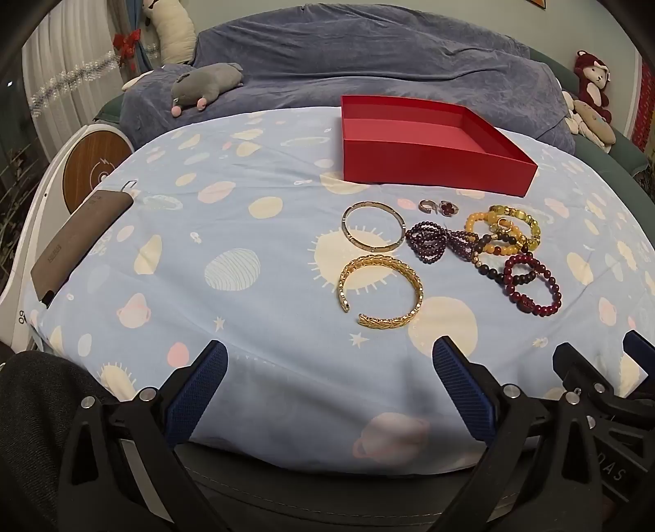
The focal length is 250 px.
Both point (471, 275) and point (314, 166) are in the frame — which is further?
point (314, 166)

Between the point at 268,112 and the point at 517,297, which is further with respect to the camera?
the point at 268,112

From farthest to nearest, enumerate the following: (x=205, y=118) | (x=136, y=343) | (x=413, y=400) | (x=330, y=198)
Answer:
(x=205, y=118) → (x=330, y=198) → (x=136, y=343) → (x=413, y=400)

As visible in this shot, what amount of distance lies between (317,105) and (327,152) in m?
0.667

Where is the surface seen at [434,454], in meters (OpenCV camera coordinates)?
(0.057, 0.102, 0.099)

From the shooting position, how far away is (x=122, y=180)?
0.349 m

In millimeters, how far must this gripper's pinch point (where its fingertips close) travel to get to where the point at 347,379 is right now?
33

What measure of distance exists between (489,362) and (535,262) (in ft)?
0.356

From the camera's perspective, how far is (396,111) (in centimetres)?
39.2

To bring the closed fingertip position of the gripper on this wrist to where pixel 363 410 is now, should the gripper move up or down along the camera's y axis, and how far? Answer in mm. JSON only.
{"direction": "down", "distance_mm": 43}

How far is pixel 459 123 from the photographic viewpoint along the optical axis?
1.263 feet

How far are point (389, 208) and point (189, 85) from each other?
1.127 m

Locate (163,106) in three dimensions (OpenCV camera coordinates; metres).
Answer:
(-0.770, -0.749, 0.814)

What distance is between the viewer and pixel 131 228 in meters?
0.240

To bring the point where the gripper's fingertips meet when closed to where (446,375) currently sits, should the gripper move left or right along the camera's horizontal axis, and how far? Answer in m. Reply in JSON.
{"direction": "right", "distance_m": 0.051}

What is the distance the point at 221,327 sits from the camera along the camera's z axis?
0.158m

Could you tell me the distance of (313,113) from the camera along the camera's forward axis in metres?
0.449

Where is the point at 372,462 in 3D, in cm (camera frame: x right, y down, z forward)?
(2.3, 10.4, 10.2)

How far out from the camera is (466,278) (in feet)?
0.574

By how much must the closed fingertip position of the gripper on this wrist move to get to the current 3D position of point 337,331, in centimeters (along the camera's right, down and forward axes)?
(0.6, 0.7, 2.5)

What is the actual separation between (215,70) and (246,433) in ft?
4.409

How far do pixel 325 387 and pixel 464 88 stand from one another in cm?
140.7

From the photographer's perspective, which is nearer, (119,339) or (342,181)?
(119,339)

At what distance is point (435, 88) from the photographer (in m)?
0.883

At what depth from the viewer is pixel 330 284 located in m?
0.179

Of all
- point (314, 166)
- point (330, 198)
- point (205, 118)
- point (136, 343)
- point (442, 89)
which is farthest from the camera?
point (442, 89)

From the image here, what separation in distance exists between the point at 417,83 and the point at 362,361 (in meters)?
1.244
